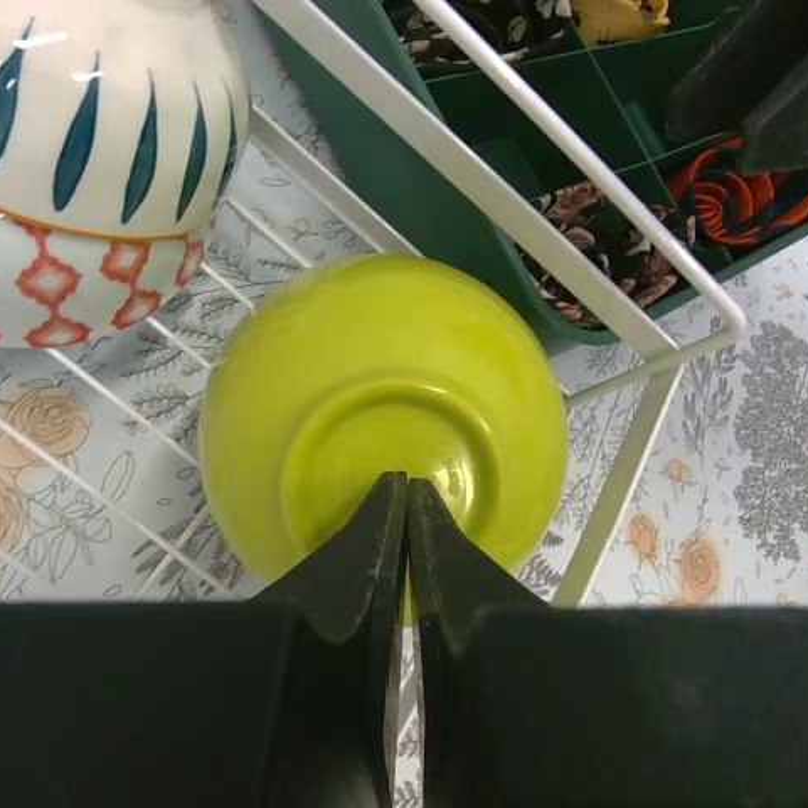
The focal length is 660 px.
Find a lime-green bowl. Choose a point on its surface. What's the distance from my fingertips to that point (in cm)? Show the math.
Where the fingertips would meet: pixel (406, 490), depth ~ 14.9 cm
Lime-green bowl: pixel (382, 362), depth ~ 15.4 cm
Forward = object depth - fingertip depth = 15.4 - 14.9 = 0.5 cm
Right of the fingertips ~ -0.6 cm
Down from the fingertips ~ -2.9 cm
Total distance = sqrt(forward**2 + right**2 + down**2) = sqrt(0.5**2 + (-0.6)**2 + (-2.9)**2) = 3.0 cm
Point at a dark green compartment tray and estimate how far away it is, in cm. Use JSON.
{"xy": [446, 231], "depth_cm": 24.6}
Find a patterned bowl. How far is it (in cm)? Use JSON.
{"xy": [68, 135], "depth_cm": 14.8}
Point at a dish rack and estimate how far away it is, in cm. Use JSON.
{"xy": [308, 26], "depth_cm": 19.2}
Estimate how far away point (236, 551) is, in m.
0.167
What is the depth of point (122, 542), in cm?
23.1
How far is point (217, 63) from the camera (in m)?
0.173
